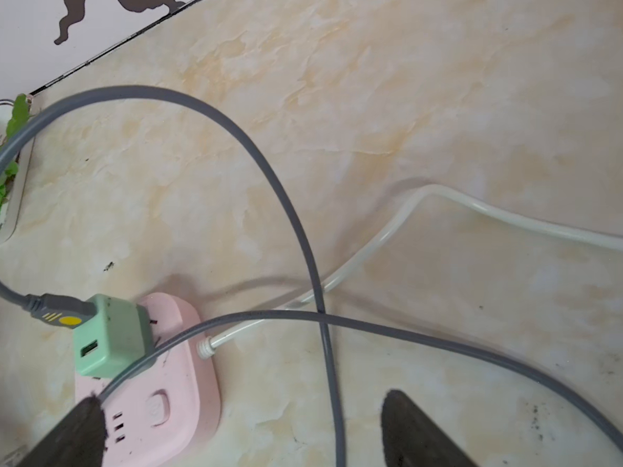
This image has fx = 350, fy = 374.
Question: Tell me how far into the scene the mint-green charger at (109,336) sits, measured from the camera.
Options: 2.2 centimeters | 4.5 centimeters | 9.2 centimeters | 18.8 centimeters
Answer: 18.8 centimeters

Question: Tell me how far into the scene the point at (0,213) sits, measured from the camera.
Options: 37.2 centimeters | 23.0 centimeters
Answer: 37.2 centimeters

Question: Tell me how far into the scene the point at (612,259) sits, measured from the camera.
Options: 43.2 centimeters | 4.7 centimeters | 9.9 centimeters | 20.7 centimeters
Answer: 20.7 centimeters

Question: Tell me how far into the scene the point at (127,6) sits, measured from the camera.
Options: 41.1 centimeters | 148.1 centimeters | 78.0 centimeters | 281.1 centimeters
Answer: 41.1 centimeters

